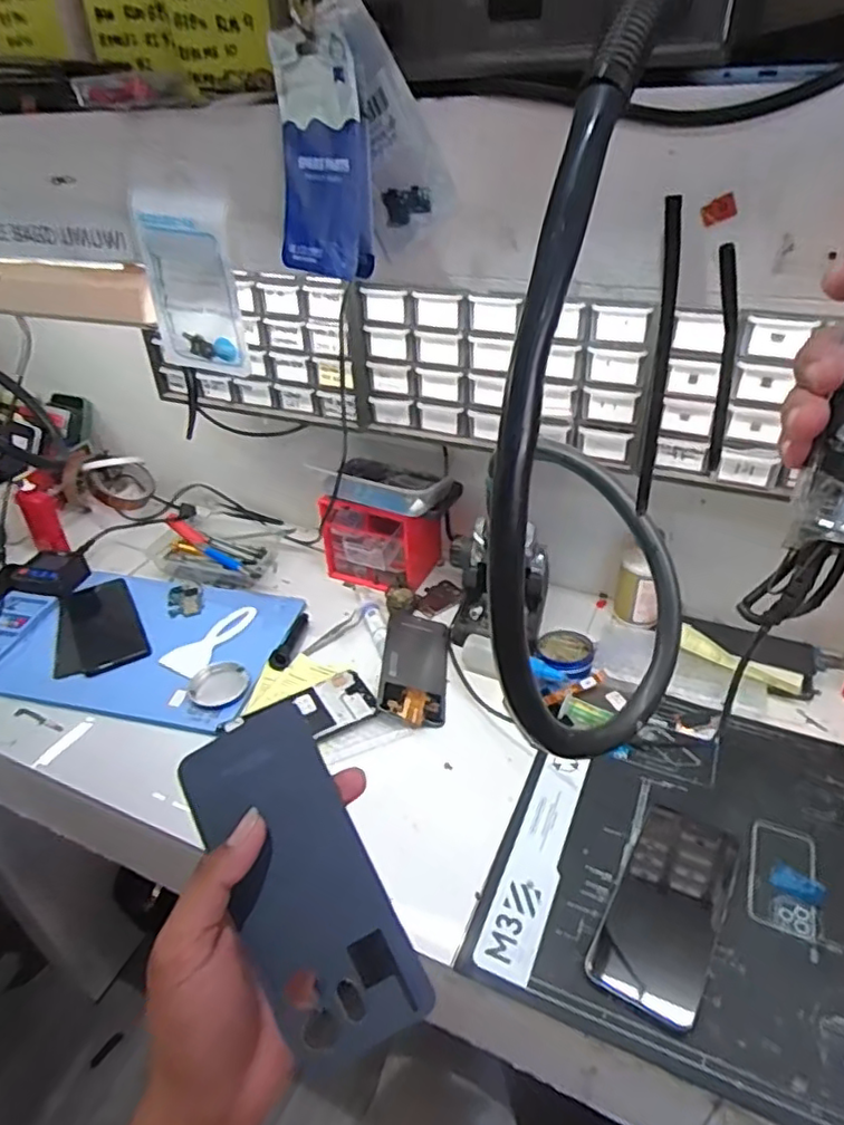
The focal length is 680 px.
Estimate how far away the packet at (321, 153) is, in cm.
38.6
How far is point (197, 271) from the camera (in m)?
0.493
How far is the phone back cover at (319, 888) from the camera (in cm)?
33.8
